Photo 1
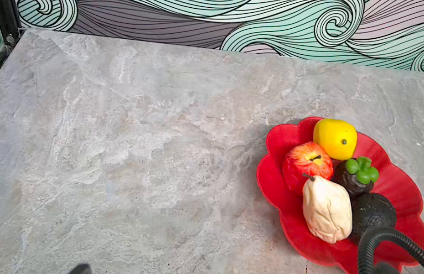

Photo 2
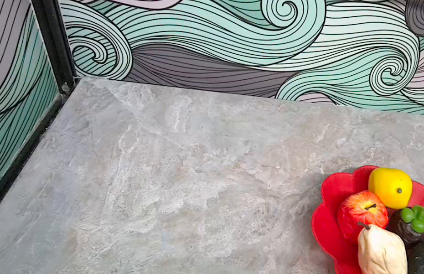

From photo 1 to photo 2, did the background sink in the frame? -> yes
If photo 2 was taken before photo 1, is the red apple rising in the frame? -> yes
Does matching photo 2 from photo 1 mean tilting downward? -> no
